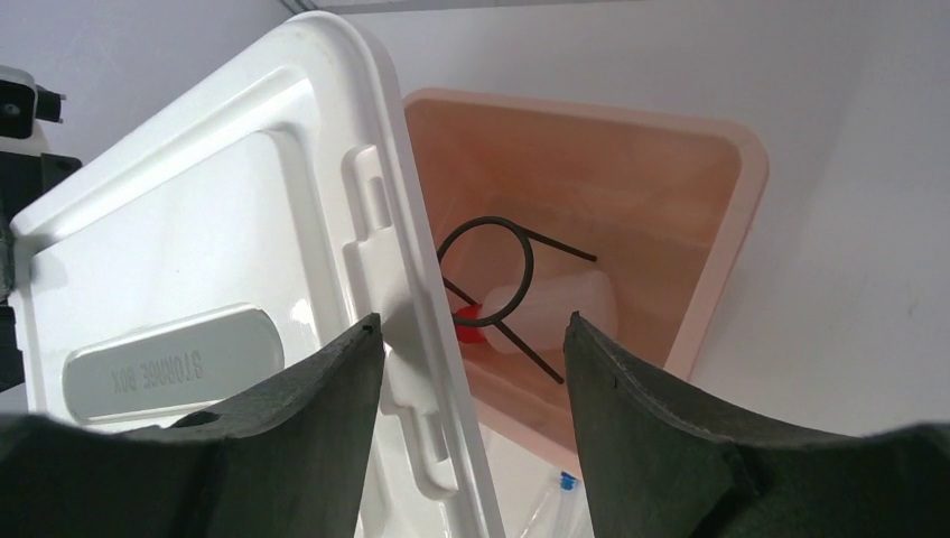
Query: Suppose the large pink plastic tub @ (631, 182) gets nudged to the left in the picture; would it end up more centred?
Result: yes
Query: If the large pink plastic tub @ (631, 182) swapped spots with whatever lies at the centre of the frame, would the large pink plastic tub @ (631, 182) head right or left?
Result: left
